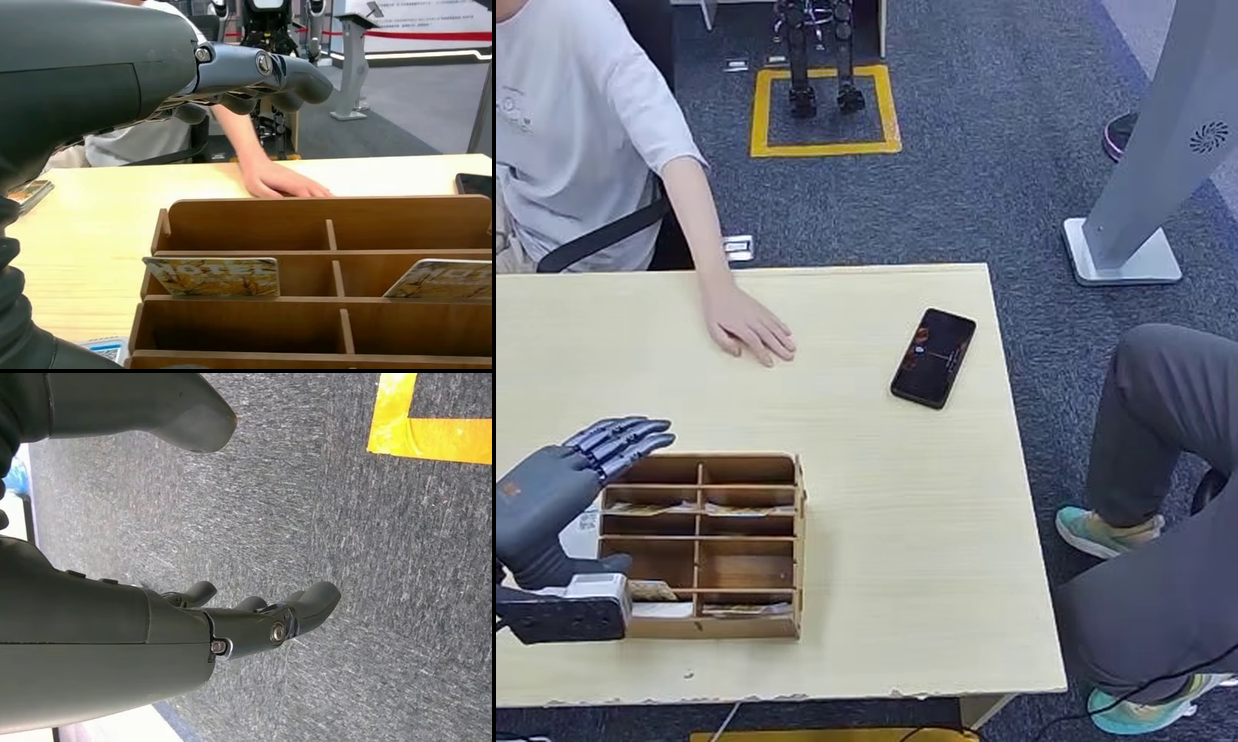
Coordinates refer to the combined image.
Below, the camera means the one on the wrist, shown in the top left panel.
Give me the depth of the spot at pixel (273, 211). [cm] Roughly 19.0 centimeters
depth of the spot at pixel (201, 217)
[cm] Roughly 19.6 centimeters
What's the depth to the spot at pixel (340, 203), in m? Roughly 0.183 meters
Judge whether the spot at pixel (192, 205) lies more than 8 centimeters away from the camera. Yes
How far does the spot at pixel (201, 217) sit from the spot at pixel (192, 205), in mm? Roughly 9 millimeters
